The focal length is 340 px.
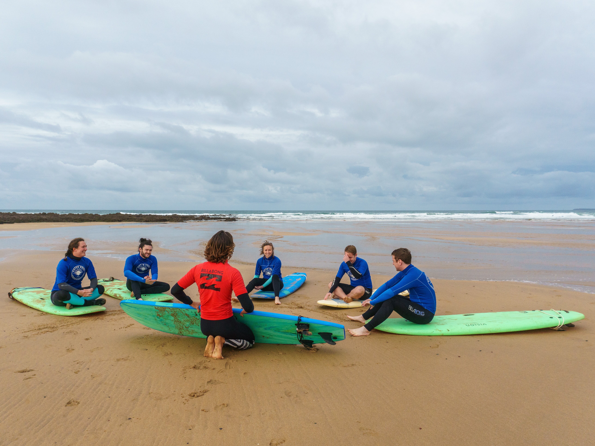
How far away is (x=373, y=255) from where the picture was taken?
12954mm

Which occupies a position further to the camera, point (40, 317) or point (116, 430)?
point (40, 317)

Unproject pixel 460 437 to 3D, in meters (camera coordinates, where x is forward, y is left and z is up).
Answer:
(2.64, -1.26, -1.66)

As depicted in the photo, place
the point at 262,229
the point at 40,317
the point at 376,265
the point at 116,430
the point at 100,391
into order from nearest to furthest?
the point at 116,430, the point at 100,391, the point at 40,317, the point at 376,265, the point at 262,229

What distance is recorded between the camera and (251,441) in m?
2.53

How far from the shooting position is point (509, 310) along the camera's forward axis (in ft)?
20.0

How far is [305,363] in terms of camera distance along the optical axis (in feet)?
12.5

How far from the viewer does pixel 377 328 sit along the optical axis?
499 centimetres

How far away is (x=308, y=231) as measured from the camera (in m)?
24.3

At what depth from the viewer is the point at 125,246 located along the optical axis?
1538 cm

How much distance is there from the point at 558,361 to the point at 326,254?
953 cm

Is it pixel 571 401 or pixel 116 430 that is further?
pixel 571 401

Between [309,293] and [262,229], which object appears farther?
[262,229]

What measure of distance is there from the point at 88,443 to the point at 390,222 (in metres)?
36.1

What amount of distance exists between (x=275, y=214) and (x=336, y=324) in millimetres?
65197

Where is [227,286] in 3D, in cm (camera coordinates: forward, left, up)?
(371, 79, -72)

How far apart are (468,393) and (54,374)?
416 centimetres

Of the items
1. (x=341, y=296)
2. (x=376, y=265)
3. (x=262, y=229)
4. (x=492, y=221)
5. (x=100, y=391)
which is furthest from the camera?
(x=492, y=221)

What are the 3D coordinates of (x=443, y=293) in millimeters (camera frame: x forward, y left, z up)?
(7279, -3115, -1509)

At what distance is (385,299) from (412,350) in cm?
74

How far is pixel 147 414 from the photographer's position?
2.78 metres

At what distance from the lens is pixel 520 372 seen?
3.71 m

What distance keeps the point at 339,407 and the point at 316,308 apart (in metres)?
3.37
